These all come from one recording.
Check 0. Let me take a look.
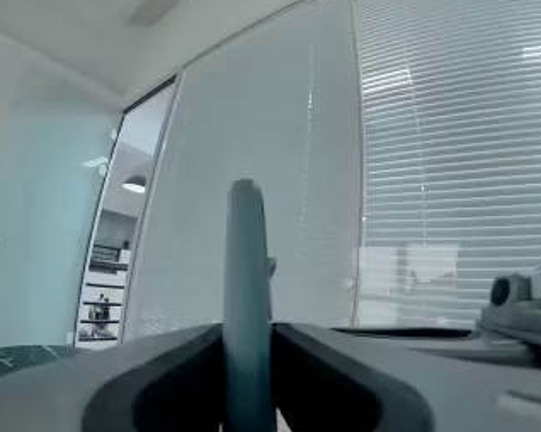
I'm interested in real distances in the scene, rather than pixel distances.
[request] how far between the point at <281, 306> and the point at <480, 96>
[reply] roughly 2.7 feet
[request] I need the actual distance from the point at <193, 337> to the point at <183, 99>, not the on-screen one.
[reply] The distance is about 5.2 feet.
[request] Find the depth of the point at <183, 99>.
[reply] Around 4.6 feet.
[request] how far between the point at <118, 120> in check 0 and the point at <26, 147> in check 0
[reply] Somewhere around 2.7 feet.
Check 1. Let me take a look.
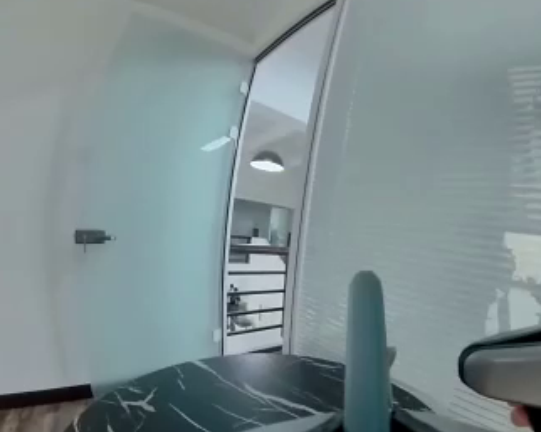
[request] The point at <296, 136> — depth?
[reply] Maybe 9.8 feet.
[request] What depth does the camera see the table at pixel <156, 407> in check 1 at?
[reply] About 1.5 feet.
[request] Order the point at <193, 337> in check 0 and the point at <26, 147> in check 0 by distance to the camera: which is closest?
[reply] The point at <193, 337> in check 0 is nearer the lens.
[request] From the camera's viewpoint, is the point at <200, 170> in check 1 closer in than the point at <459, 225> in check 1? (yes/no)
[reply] No.
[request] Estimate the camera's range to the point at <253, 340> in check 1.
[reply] Around 7.4 feet.
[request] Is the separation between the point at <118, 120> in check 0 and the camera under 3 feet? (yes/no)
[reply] No.
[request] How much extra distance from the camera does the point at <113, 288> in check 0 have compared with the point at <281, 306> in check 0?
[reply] The point at <113, 288> in check 0 is 5.1 feet farther back.
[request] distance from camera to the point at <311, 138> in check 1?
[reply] The camera is 3.5 feet from the point at <311, 138> in check 1.
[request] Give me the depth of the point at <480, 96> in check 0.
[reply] 1.8 feet, roughly.
